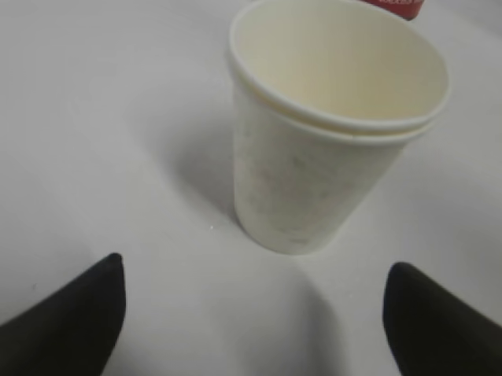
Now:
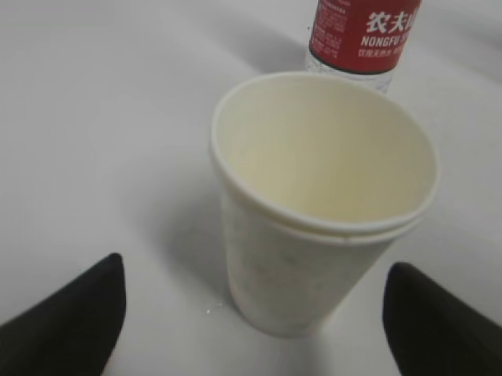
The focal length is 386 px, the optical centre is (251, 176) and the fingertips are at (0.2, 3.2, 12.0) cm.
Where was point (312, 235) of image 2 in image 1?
[324, 132]
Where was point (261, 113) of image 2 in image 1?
[277, 26]
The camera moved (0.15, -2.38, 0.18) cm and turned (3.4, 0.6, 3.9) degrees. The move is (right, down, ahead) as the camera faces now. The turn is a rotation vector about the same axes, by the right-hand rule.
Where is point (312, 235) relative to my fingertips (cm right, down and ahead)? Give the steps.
Same point in image 1: (324, 132)
Lens distortion: small
Corrected for the turn = (324, 132) rotated by (-3.4, -0.6, -3.9) degrees = (317, 150)
Disparity in y = 150 − 235 = -85 px
Pixels from centre = 150 − 176 = -26 px
Depth = (focal length × move down − pixels from centre × move ahead) / disparity = (386 × (-2.38) − (-26) × 0.18) / (-85) = (-918.68 − (-4.68)) / (-85) = -914 / (-85) = 10.8 cm
Right of the camera = (x − centre x) × depth / focal length = (312 − 251) × 10.8 / 386 = 1.7 cm
Down from the camera = (y − centre y) × depth / focal length = (235 − 176) × 10.8 / 386 = 1.7 cm
Offset = (right, down, depth) − fingertips = (1.7, 1.7, 10.8) − (0.2, 3.2, 12.0) = (1.5, -1.5, -1.2) cm
Between the fingers? no
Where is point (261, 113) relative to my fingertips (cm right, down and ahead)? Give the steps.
Same point in image 1: (277, 26)
Lens distortion: small
Corrected for the turn = (277, 26) rotated by (-3.4, -0.6, -3.9) degrees = (263, 51)
Disparity in y = 51 − 113 = -62 px
Pixels from centre = 51 − 176 = -125 px
Depth = (focal length × move down − pixels from centre × move ahead) / disparity = (386 × (-2.38) − (-125) × 0.18) / (-62) = (-918.68 − (-22.5)) / (-62) = -896.18 / (-62) = 14.5 cm
Right of the camera = (x − centre x) × depth / focal length = (261 − 251) × 14.5 / 386 = 0.4 cm
Down from the camera = (y − centre y) × depth / focal length = (113 − 176) × 14.5 / 386 = -2.4 cm
Offset = (right, down, depth) − fingertips = (0.4, -2.4, 14.5) − (0.2, 3.2, 12.0) = (0.2, -5.6, 2.5) cm
Between the fingers? no
